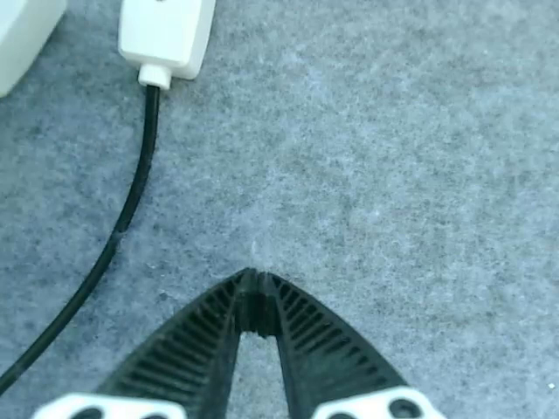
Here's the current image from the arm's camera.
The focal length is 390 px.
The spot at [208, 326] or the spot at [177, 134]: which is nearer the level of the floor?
The spot at [177, 134]

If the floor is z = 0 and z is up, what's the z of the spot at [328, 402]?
Around 7.1 cm

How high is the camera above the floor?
Around 15.2 cm

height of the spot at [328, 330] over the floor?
Around 5.2 cm

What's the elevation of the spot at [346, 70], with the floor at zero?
Around 0.0 cm

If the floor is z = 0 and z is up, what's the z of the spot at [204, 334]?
Around 5.2 cm

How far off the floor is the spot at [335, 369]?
Around 6.3 cm

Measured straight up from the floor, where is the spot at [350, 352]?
Around 5.9 cm

